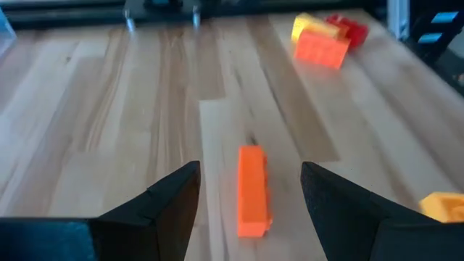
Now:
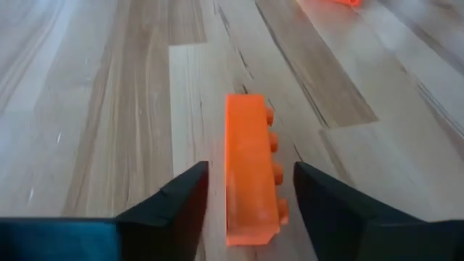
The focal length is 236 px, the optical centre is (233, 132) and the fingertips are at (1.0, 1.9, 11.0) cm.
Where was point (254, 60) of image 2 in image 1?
[259, 114]
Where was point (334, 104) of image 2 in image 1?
[312, 147]
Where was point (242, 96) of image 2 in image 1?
[250, 150]
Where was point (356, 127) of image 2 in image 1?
[325, 163]
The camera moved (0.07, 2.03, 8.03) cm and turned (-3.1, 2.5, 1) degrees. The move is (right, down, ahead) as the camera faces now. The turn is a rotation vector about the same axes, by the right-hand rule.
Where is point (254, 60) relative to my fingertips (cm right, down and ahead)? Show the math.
In image 1: (259, 114)
Lens distortion: small
With the camera's turn undone = (259, 114) rotated by (3.1, -2.5, -1) degrees = (248, 101)
Shift in y = 101 - 60 = 41 px
Pixels from centre = 101 - 132 = -31 px
Depth = (focal length * move down - pixels from centre * move ahead) / shift = (236 * 2.03 - (-31) * 8.03) / 41 = (479.08 - (-248.93)) / 41 = 728.01 / 41 = 17.8 cm
Right of the camera = (x - centre x) * depth / focal length = (254 - 233) * 17.8 / 236 = 1.6 cm
Down from the camera = (y - centre y) * depth / focal length = (60 - 132) * 17.8 / 236 = -5.4 cm
From the fingertips = (right, down, depth) - fingertips = (1.6, -5.4, 17.8) - (1.0, 1.9, 11.0) = (0.6, -7.3, 6.8) cm
Between the fingers? no
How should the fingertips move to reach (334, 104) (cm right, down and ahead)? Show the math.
In image 1: (312, 147)
Lens distortion: small
With the camera's turn undone = (312, 147) rotated by (3.1, -2.5, -1) degrees = (301, 133)
Shift in x = 301 - 334 = -33 px
Pixels from centre = 301 - 233 = 68 px
Depth = (focal length * move right - pixels from centre * move ahead) / shift = (236 * 0.07 - 68 * 8.03) / (-33) = (16.52 - 546.04) / (-33) = -529.52 / (-33) = 16.0 cm
Right of the camera = (x - centre x) * depth / focal length = (334 - 233) * 16.0 / 236 = 6.8 cm
Down from the camera = (y - centre y) * depth / focal length = (104 - 132) * 16.0 / 236 = -1.9 cm
From the fingertips = (right, down, depth) - fingertips = (6.8, -1.9, 16.0) - (1.0, 1.9, 11.0) = (5.8, -3.8, 5.0) cm
Between the fingers? no
